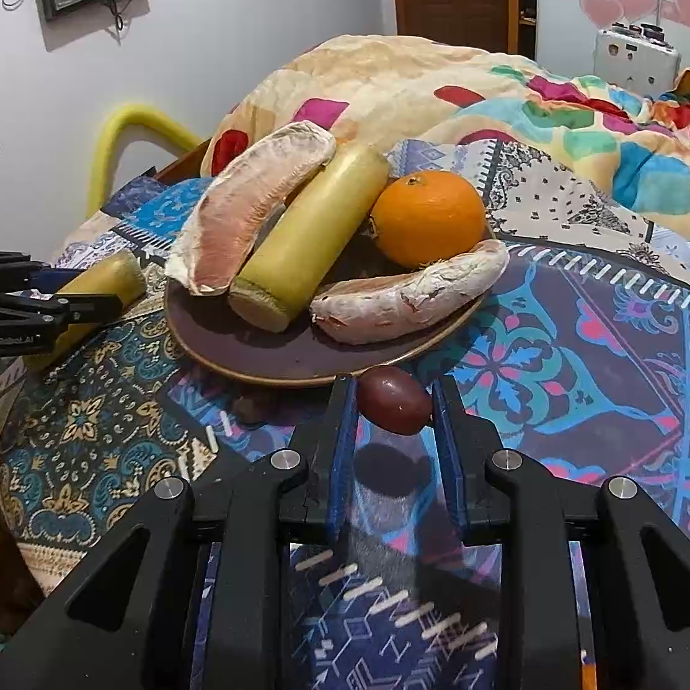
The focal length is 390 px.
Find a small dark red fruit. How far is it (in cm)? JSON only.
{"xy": [396, 402], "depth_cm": 11.2}
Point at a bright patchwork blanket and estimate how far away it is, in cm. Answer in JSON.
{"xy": [650, 151], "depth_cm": 42.0}
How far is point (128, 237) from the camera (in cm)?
29.7
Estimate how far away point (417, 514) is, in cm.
12.4
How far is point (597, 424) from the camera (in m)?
0.143
